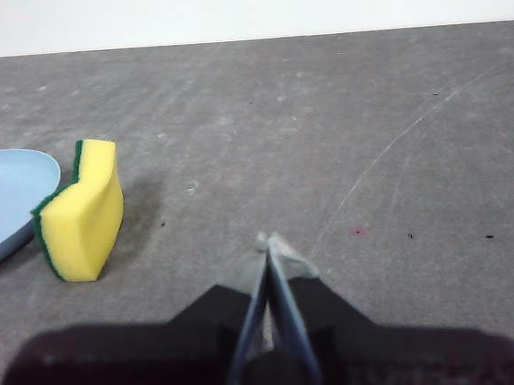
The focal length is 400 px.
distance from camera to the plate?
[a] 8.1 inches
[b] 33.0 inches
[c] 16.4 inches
c
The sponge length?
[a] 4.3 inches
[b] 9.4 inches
a
